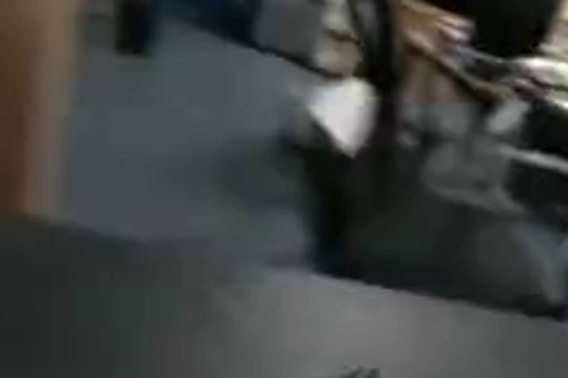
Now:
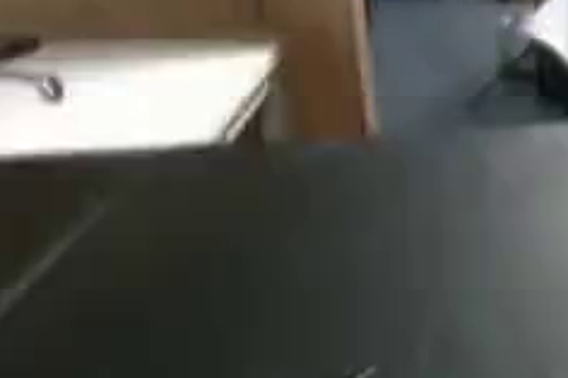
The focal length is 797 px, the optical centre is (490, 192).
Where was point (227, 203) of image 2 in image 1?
out of view
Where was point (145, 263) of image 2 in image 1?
out of view
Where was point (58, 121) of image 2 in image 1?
out of view
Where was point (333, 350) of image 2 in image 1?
out of view
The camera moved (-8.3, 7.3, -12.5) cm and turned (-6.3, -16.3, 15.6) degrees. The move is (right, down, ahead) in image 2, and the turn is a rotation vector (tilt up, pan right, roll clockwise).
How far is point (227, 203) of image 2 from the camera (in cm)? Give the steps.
In image 1: out of view, so can't triangulate
Depth by eye ≈ 61.5 cm
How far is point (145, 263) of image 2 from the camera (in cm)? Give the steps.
In image 1: out of view, so can't triangulate
Depth by eye ≈ 52.9 cm
